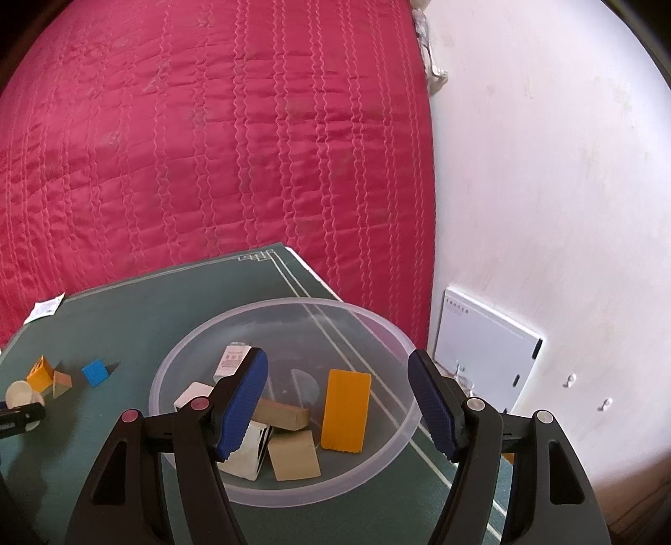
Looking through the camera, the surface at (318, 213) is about 64 cm away.
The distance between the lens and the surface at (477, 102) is 52 cm.
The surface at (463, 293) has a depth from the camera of 79 cm.
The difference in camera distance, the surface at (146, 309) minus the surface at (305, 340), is 7 cm.
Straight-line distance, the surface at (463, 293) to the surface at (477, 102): 61 cm.
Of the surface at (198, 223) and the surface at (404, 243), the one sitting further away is the surface at (404, 243).
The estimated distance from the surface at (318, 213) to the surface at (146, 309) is 46 cm.
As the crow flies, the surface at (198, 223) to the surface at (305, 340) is 44 cm.
